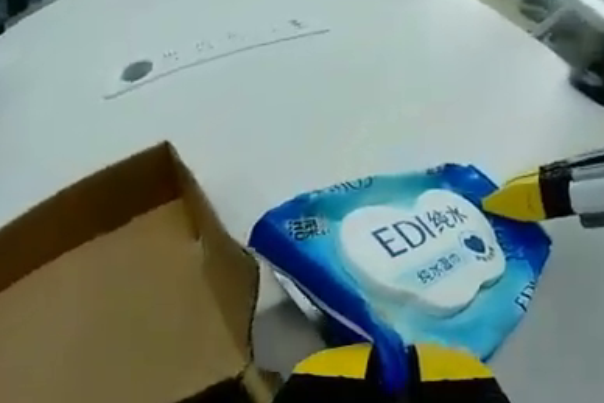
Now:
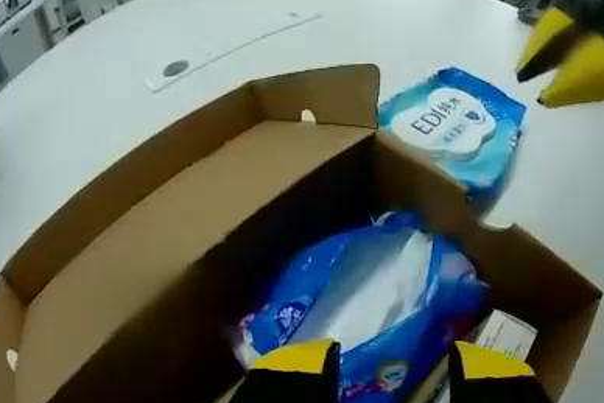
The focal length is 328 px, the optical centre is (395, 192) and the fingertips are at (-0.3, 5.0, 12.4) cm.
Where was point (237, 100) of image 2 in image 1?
[148, 163]
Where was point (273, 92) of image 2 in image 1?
[182, 175]
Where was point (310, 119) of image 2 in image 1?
[201, 253]
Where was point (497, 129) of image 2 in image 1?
[505, 274]
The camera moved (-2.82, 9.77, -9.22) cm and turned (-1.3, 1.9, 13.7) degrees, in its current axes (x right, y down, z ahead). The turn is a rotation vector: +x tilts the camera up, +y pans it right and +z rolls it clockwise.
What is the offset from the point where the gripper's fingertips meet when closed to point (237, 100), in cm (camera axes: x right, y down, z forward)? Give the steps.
Same point in image 1: (148, 163)
Lens distortion: too large to triangulate
Depth by eye ≈ 25.4 cm
Right of the camera ≈ -13.8 cm
Down from the camera ≈ -8.0 cm
From the fingertips = (right, down, depth) - fingertips = (-13.8, -8.0, 25.4) - (-0.3, 5.0, 12.4) = (-13.5, -13.0, 13.0) cm
Between the fingers? no
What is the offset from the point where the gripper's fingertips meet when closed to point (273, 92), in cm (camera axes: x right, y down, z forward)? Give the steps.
Same point in image 1: (182, 175)
Lens distortion: too large to triangulate
Depth by eye ≈ 25.0 cm
Right of the camera ≈ -10.1 cm
Down from the camera ≈ -8.3 cm
From the fingertips = (right, down, depth) - fingertips = (-10.1, -8.3, 25.0) - (-0.3, 5.0, 12.4) = (-9.8, -13.3, 12.6) cm
Between the fingers? no
